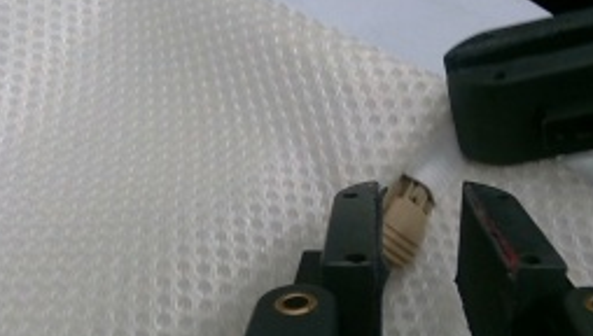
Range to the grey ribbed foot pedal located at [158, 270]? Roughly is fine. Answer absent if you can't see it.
absent
Estimate how far from the lens the white sheet located at [285, 92] is. Roughly is fine. Answer absent if you can't see it.
6 inches
Find the small tan toggle and give the pixel. Answer absent if you can't see it.
[402, 222]
